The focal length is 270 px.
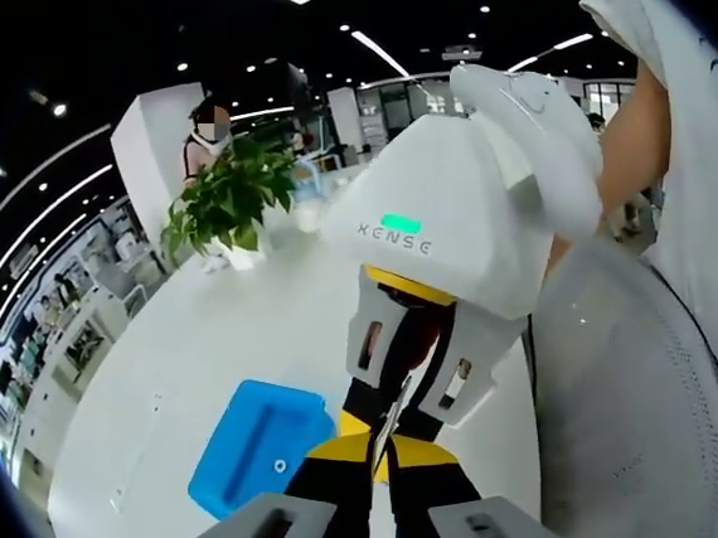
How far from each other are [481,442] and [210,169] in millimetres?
760

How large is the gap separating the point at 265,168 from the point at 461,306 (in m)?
0.613

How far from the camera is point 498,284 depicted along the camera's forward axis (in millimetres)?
55

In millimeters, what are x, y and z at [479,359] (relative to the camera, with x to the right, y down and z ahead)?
(56, 42, 110)

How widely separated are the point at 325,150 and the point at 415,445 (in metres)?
1.880

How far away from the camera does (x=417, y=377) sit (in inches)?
11.65

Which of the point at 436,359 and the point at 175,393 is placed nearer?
the point at 436,359

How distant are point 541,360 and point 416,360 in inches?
8.94

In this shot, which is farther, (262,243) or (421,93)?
(421,93)

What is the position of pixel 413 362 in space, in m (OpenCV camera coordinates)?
(0.031, 0.053, 0.144)

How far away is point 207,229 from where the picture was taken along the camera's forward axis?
1.788 ft

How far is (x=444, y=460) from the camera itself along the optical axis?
71 mm

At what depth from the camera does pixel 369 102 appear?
464.3 centimetres

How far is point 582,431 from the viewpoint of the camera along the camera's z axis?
15.7cm

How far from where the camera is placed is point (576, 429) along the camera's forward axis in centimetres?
16.5

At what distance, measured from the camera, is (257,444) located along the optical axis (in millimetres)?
259

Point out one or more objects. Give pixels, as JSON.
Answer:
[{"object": "tweezers", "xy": [392, 418]}]

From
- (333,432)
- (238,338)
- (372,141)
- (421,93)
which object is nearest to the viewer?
(333,432)
